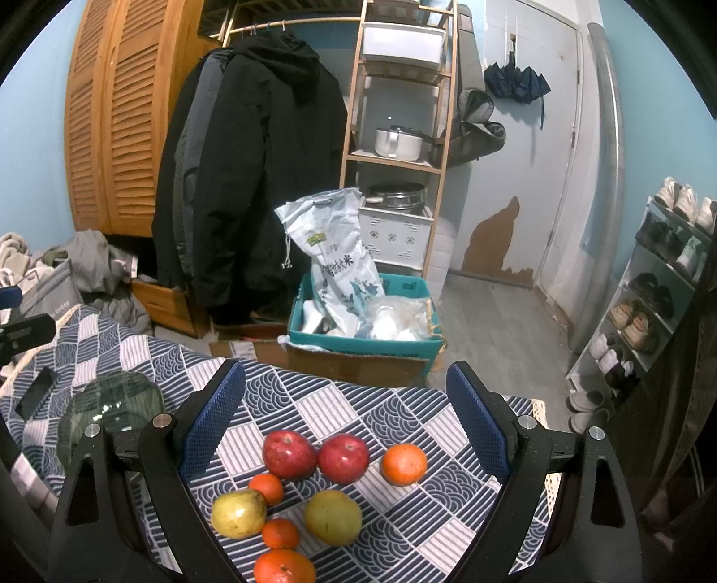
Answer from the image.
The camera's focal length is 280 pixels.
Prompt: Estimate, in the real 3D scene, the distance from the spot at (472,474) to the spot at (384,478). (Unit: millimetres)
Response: Approx. 137 mm.

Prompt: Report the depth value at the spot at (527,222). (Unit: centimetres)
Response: Approx. 142.3 cm.

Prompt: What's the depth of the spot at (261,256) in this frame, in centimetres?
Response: Approx. 72.0 cm.

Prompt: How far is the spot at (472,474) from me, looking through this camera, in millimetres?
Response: Approx. 320 mm.

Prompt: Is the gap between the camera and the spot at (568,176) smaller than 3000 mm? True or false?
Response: True.

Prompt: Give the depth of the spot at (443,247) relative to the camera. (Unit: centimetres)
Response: Approx. 113.6 cm.

